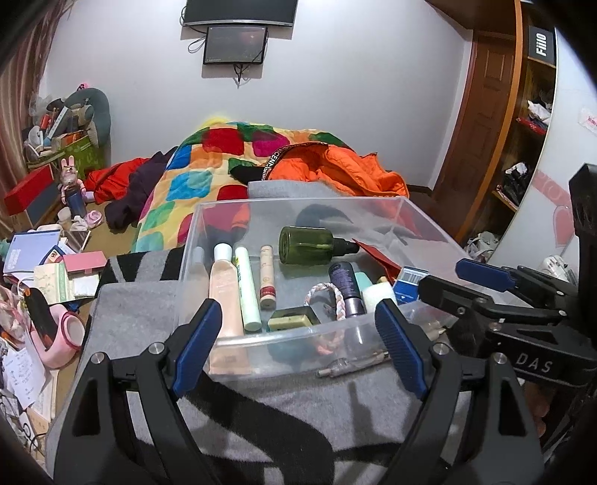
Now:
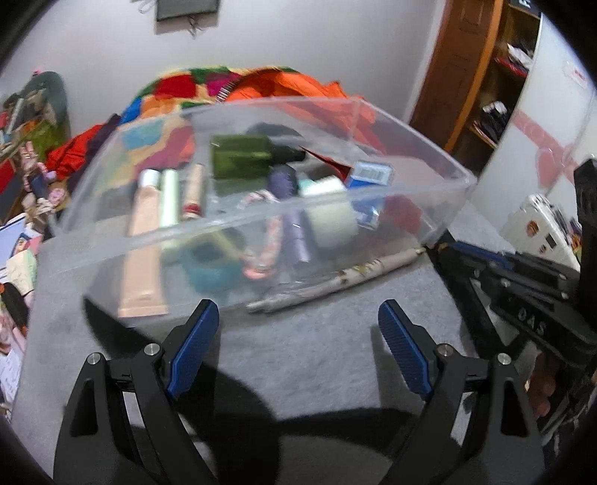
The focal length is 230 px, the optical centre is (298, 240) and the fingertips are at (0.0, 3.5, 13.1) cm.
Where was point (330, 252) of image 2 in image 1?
[381, 337]
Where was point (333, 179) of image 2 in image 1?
[384, 282]
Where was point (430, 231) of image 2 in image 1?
[449, 317]
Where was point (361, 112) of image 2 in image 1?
[403, 206]
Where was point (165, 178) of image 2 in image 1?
[238, 255]
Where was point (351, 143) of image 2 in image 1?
[392, 231]
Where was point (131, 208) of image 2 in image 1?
[209, 279]
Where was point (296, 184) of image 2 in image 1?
[354, 279]
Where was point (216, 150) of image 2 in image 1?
[288, 239]
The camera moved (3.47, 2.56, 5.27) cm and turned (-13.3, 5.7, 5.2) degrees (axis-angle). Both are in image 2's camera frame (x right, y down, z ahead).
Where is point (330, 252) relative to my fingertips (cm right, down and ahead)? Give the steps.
Match in image 1: (381, 337)
Lens distortion: too large to triangulate
Depth by eye ≈ 12.3 cm
Right of the camera = (x − centre x) × depth / focal length = (330 − 298) × 12.3 / 230 = 1.7 cm
Down from the camera = (y − centre y) × depth / focal length = (252 − 240) × 12.3 / 230 = 0.6 cm
Offset = (right, down, depth) − fingertips = (1.7, 0.6, 12.3) − (0.0, 3.5, 13.1) = (1.7, -2.9, -0.8) cm
Between the fingers? no
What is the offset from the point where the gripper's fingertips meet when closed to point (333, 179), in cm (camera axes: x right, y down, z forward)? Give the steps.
Match in image 1: (384, 282)
Lens distortion: too large to triangulate
Depth by eye ≈ 13.7 cm
Right of the camera ≈ 2.2 cm
Down from the camera ≈ -3.8 cm
Offset = (right, down, depth) − fingertips = (2.2, -3.8, 13.7) − (0.0, 3.5, 13.1) = (2.2, -7.3, 0.6) cm
Between the fingers? no
